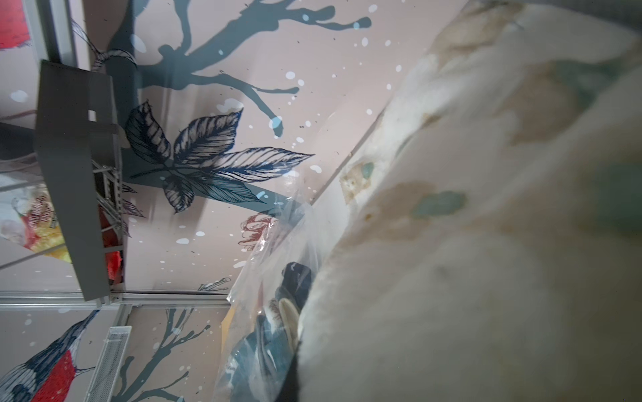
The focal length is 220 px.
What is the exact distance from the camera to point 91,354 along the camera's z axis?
684mm

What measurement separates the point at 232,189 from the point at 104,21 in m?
0.323

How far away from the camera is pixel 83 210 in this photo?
26.6 cm

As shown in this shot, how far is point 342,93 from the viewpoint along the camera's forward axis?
403mm

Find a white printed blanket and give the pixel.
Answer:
(486,244)

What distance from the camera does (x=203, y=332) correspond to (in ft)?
2.787

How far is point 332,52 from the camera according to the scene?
1.167 feet

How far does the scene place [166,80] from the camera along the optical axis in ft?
1.133

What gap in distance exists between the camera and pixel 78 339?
68.8 cm

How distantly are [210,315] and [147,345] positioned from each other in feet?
0.651

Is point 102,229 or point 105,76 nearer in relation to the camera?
point 105,76

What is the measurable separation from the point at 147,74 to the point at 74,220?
8.32 inches

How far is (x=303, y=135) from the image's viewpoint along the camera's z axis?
0.458 m

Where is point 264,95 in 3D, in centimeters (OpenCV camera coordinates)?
(-9.8, -16.6, 39.0)

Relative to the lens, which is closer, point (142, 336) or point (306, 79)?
point (306, 79)

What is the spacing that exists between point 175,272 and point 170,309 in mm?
179

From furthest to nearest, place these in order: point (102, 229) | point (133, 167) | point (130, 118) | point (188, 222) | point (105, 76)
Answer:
1. point (188, 222)
2. point (133, 167)
3. point (130, 118)
4. point (102, 229)
5. point (105, 76)

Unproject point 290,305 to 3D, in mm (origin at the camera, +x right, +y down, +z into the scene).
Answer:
(-54, 171, 387)
